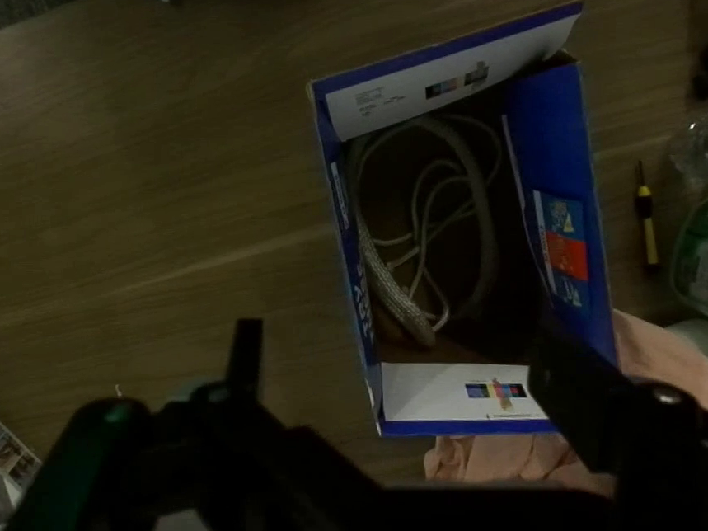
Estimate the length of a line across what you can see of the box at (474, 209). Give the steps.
Real size ≈ 25.8 cm
Opposite edges: (444, 42), (515, 432)
Size in pixels = sqrt((515 - 444)^2 + (432 - 42)^2) = 396 px
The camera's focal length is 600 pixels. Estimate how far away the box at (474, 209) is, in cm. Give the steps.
Distance = focal length * real size / size in pixels = 600 * 25.8 / 396 = 39.1 cm
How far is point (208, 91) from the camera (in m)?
0.61
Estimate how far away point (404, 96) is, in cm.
39.3
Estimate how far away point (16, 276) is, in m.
0.68
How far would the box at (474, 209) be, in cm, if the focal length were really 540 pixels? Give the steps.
Distance = focal length * real size / size in pixels = 540 * 25.8 / 396 = 35.2 cm
